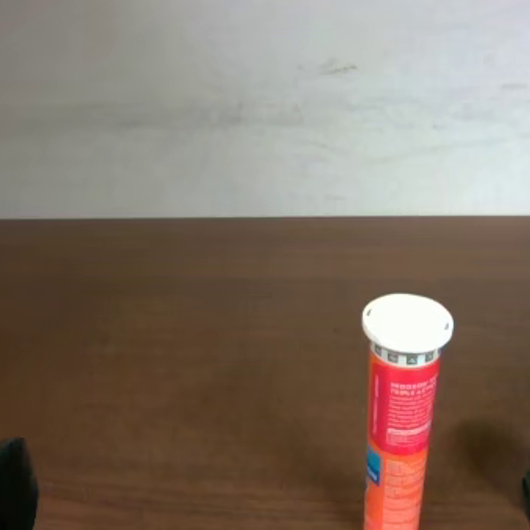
Input: Check whether the white cap sits less than 15cm away from the jaw tips.
Options: No | Yes
Output: Yes
